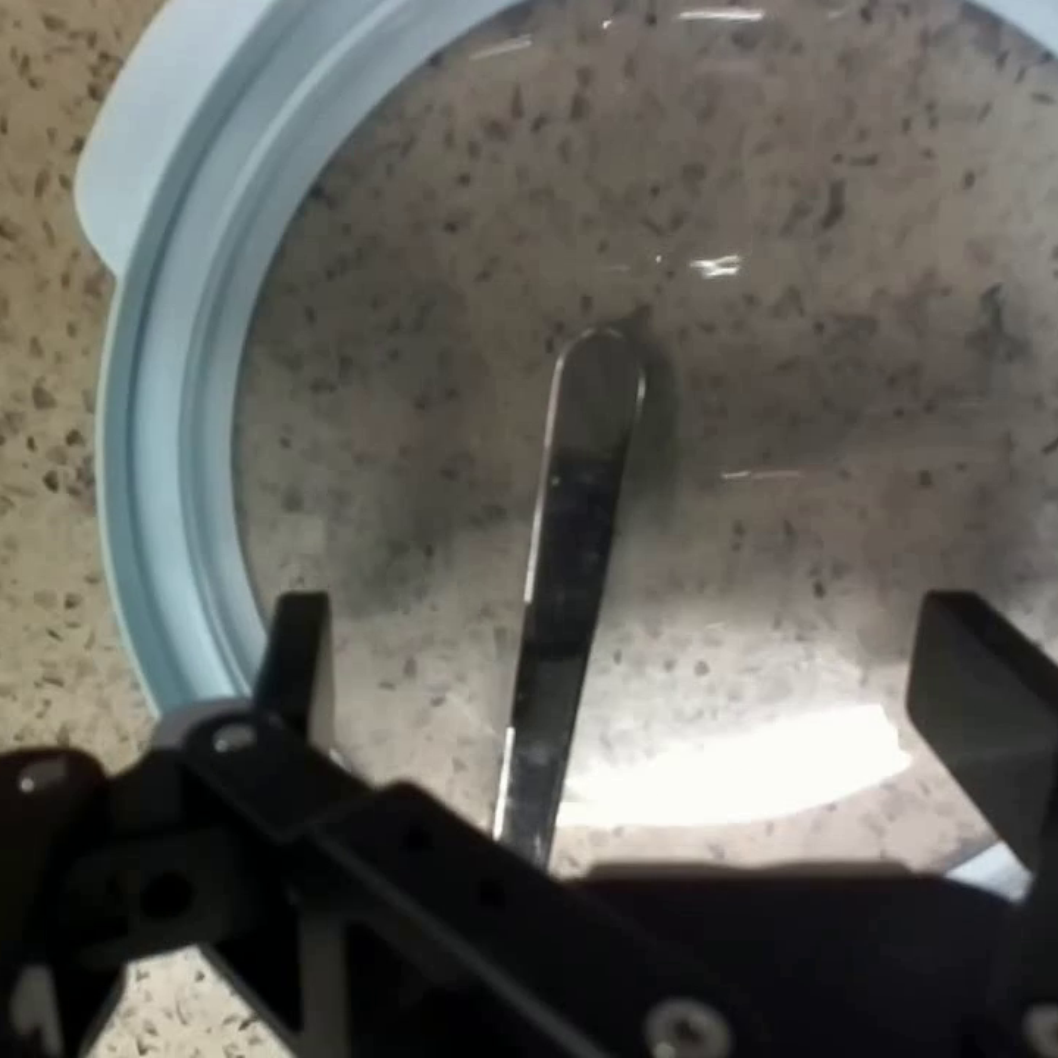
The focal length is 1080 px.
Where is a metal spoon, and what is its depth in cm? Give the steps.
Position in the image: (572, 559)
Opposite edges: (526, 583), (603, 595)
Size in the image = sqrt((603 - 526)^2 + (595 - 583)^2) = 78 px
Physical size: about 1.3 cm
Depth = focal length * physical size / size in the image = 1080 * 1.3 / 78 = 18.0 cm
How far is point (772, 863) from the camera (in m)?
0.181
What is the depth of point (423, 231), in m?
0.168
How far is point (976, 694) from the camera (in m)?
0.143
